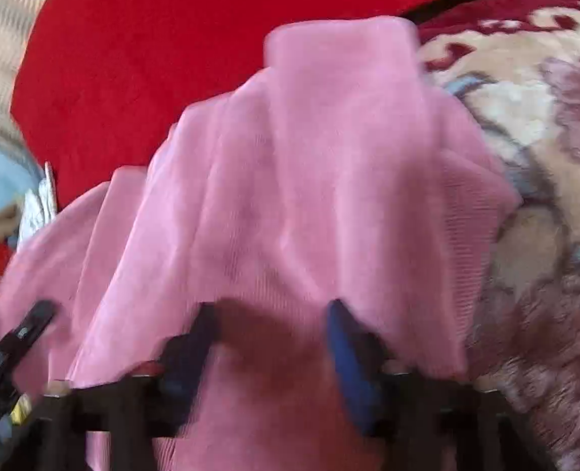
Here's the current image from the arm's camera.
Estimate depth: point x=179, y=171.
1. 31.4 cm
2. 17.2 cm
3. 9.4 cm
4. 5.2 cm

2

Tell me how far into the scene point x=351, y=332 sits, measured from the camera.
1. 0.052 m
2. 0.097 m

2

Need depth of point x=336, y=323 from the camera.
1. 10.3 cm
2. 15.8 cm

1

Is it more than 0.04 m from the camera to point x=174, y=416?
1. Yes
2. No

1

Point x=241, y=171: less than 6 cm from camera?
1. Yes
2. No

2

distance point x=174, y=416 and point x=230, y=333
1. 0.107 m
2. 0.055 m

2

